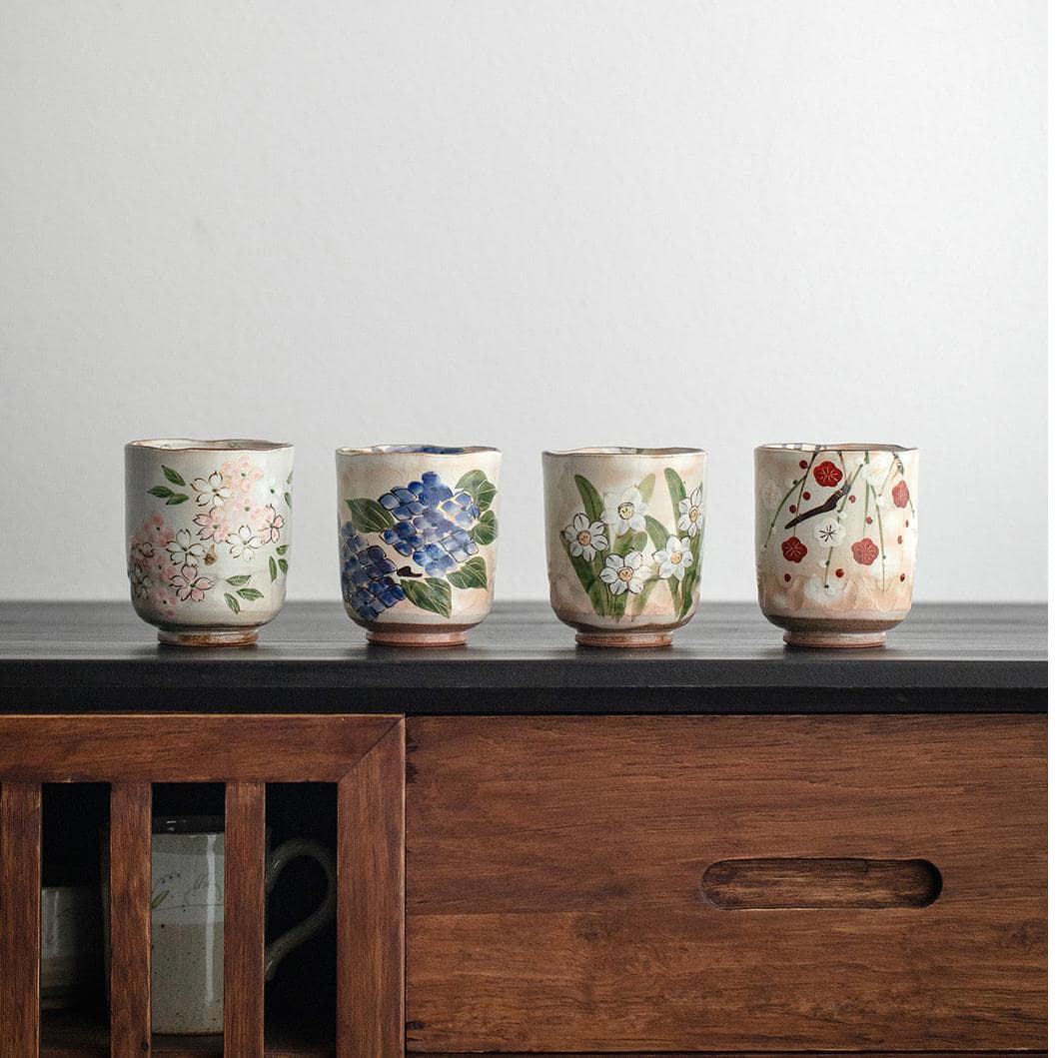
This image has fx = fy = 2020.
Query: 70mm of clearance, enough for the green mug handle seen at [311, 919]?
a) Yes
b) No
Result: a
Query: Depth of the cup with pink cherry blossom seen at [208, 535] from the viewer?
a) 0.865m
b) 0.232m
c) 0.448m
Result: a
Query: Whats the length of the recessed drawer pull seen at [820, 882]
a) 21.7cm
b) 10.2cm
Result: b
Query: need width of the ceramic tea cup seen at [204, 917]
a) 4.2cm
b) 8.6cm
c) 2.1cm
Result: b
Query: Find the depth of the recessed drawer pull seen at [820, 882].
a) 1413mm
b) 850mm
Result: b
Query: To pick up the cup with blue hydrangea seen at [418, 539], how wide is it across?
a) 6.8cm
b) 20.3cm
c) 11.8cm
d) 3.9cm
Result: a
